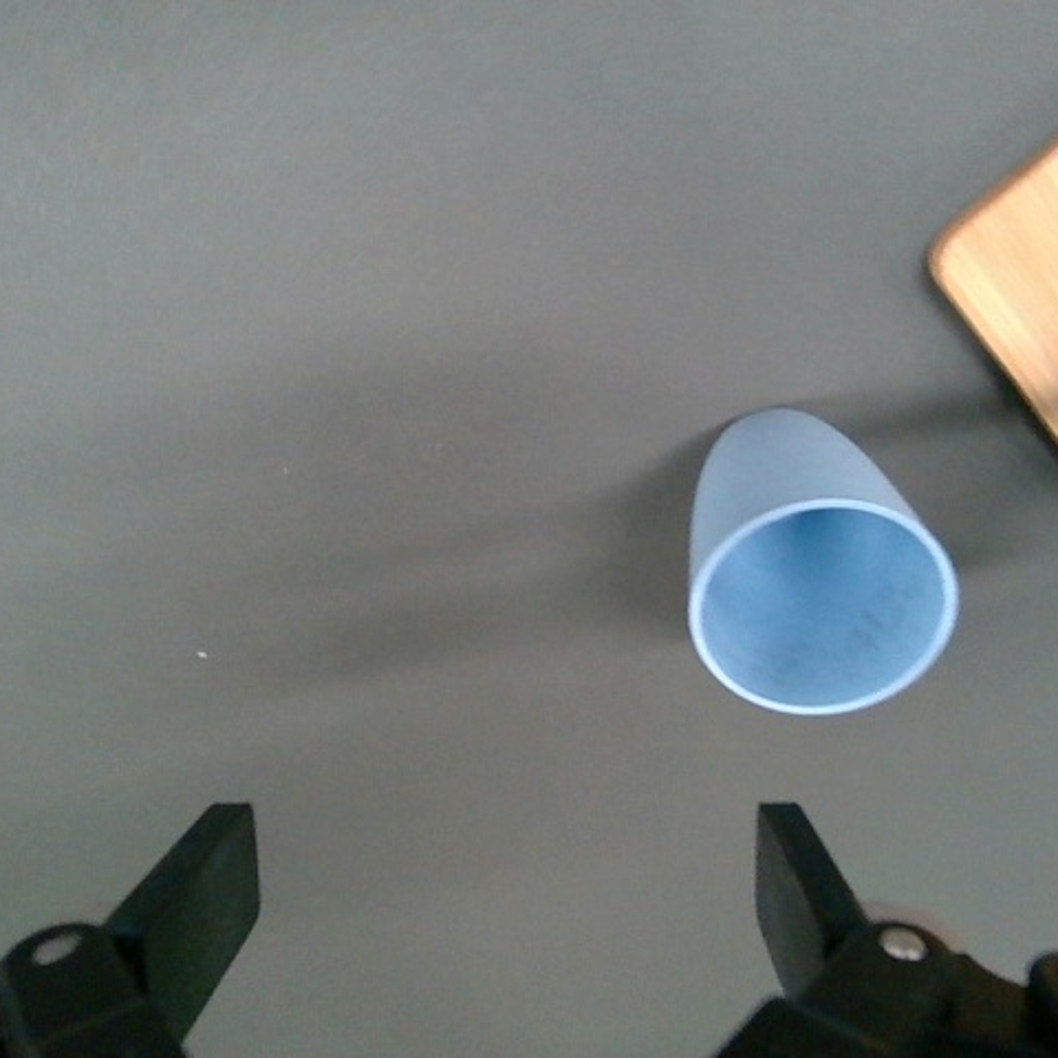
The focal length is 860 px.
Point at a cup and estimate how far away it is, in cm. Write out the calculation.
Location: (821, 589)
Endpoints: (706, 463), (895, 690)
Size in the image = sqrt((895 - 706)^2 + (690 - 463)^2) = 295 px
Real size ≈ 10.1 cm
Depth = focal length * real size / size in the image = 860 * 10.1 / 295 = 29.4 cm
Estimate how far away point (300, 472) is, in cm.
35.5
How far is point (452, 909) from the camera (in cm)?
47.1
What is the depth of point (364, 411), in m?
0.34
